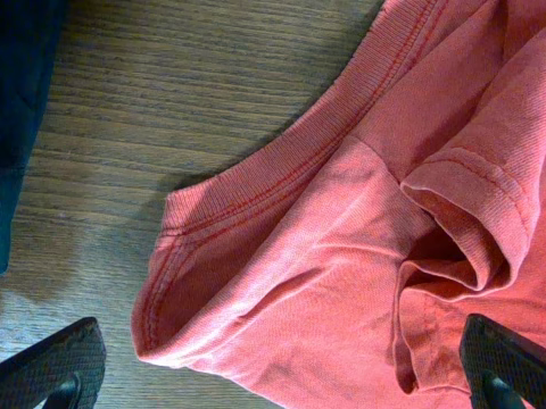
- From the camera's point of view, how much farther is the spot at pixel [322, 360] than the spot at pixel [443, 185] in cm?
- 5 centimeters
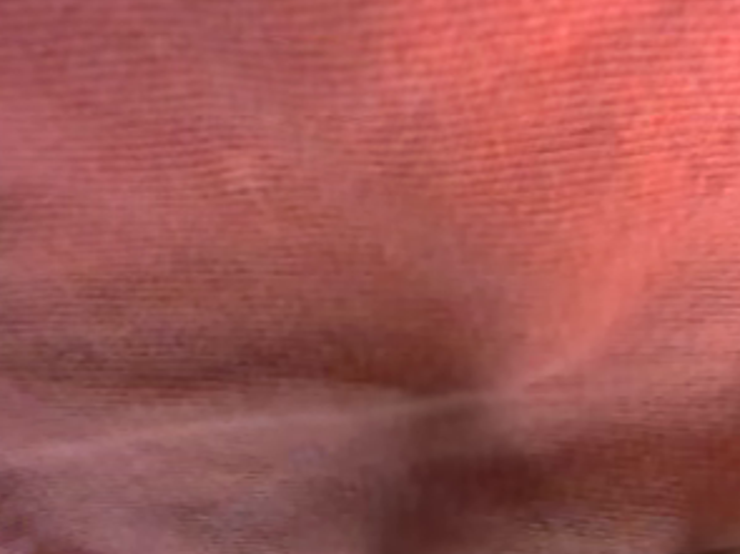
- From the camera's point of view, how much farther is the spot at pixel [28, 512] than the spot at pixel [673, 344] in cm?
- 3 centimeters
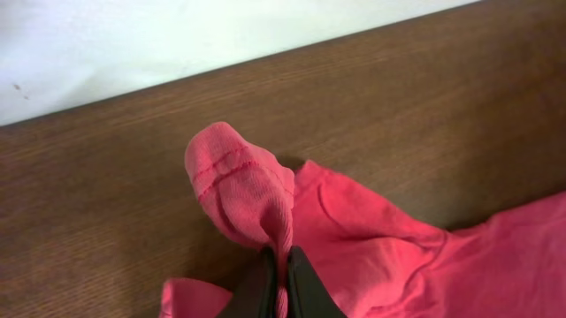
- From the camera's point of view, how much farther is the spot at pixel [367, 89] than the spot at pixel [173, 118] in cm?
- 4 centimeters
